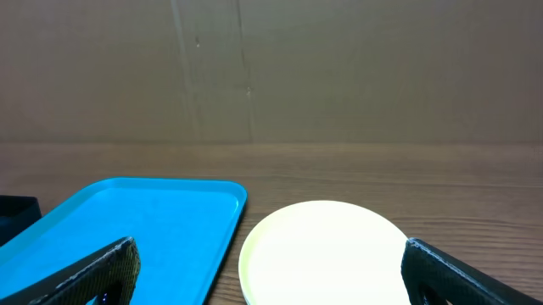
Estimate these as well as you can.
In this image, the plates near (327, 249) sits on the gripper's right.
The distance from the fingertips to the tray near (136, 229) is thirty-six centimetres.
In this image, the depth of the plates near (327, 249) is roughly thirty-two centimetres.
